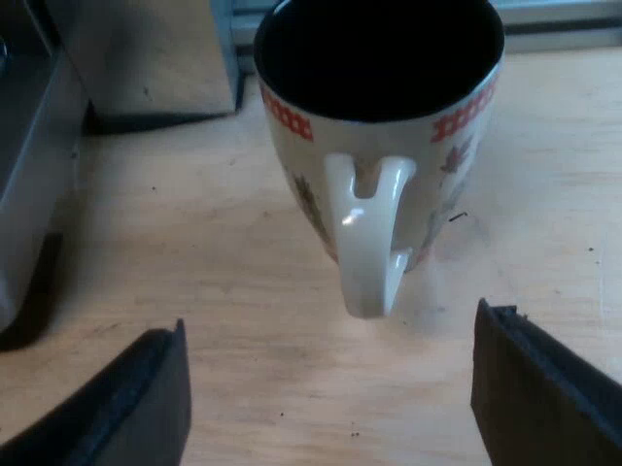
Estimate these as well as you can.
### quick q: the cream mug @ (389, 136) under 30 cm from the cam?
Yes

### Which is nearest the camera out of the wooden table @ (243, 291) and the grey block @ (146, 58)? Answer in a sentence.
Of the two, the wooden table @ (243, 291) and the grey block @ (146, 58), the one nearest the camera is the wooden table.

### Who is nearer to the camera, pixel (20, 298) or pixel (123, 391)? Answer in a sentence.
Out of pixel (20, 298) and pixel (123, 391), closest to the camera is pixel (123, 391).

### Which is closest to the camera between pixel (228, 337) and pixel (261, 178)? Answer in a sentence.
Between pixel (228, 337) and pixel (261, 178), the one that comes first in depth is pixel (228, 337).

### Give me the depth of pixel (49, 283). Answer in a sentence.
Seen from the camera, pixel (49, 283) lies at a depth of 27.5 cm.

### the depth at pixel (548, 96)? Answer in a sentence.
The camera sees pixel (548, 96) at a depth of 32.6 cm.

